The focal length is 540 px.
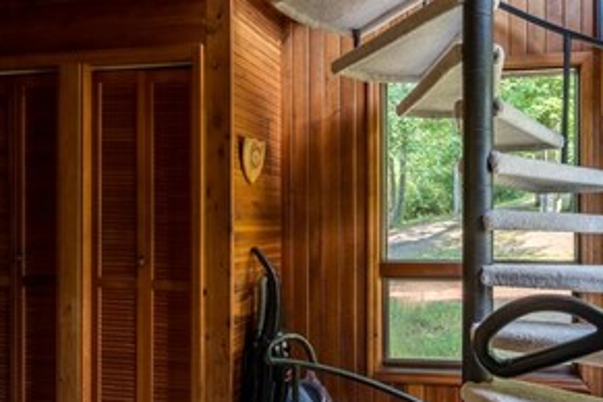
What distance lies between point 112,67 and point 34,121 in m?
0.52

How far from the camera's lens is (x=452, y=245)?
3.09m

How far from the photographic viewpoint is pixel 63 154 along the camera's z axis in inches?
120

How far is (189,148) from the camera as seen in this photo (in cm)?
293

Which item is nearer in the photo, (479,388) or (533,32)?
(479,388)

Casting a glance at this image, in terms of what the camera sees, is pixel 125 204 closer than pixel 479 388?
No

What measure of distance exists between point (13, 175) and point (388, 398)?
2.38 meters

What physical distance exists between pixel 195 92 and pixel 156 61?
0.89 ft

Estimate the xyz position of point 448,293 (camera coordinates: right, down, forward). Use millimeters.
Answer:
(889, 550, 3086)

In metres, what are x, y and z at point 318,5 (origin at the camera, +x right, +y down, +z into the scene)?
(0.09, -0.80, 2.28)

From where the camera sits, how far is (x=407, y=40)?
2.16 m

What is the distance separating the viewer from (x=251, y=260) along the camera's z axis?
10.1 ft

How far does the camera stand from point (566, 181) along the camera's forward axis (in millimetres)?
1901

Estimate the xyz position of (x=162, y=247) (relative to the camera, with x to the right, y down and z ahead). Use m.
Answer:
(-0.68, 0.25, 2.98)

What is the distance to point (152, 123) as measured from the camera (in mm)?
3005

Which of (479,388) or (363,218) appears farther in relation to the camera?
(363,218)

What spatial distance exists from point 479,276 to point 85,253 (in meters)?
2.11

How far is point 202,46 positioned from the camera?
2892 millimetres

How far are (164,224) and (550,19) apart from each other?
2408mm

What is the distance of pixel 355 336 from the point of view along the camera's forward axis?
3.20m

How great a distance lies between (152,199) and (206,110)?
1.80 ft
